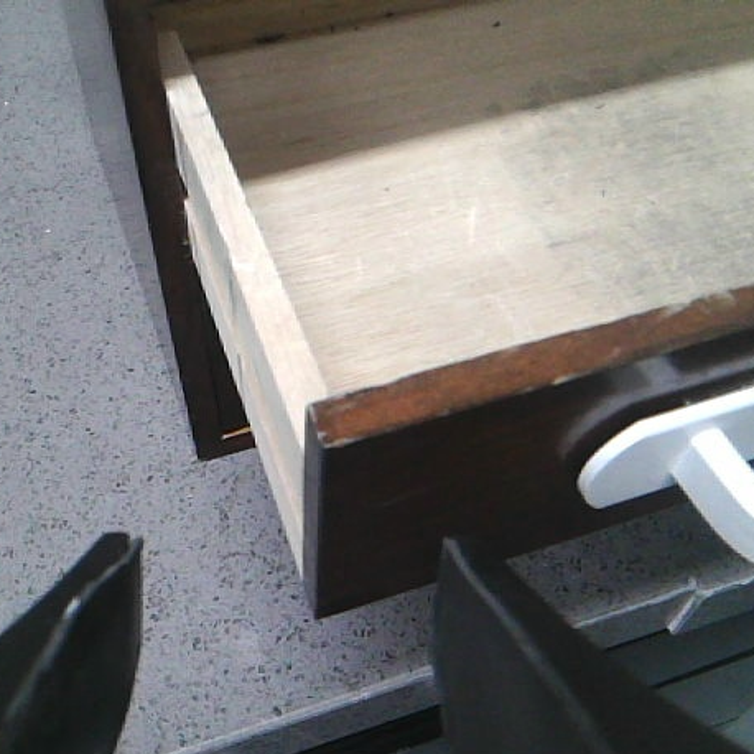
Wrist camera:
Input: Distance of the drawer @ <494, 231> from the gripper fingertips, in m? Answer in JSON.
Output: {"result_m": 0.188}
